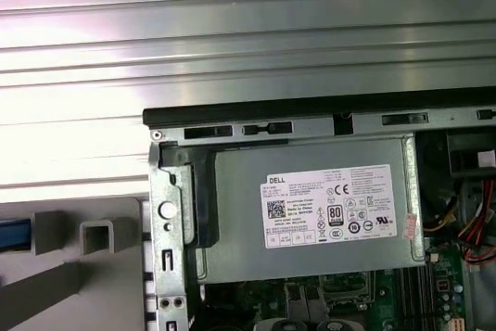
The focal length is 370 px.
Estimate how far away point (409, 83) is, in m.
0.380
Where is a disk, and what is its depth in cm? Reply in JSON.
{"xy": [4, 234], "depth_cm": 29.3}
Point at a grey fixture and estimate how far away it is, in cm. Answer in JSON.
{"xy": [77, 280], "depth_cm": 35.4}
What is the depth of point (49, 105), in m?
0.369
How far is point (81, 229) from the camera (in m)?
0.321
